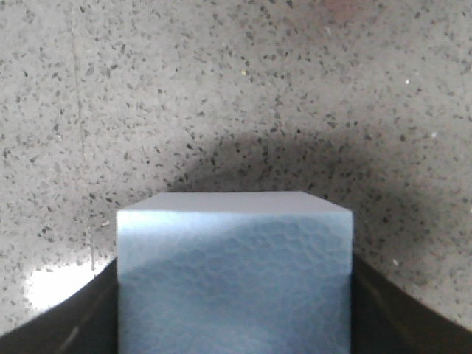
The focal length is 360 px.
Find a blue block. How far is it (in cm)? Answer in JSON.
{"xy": [226, 273], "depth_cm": 9.0}
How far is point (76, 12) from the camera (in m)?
0.150
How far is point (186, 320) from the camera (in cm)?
9.0
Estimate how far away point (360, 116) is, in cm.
15.4
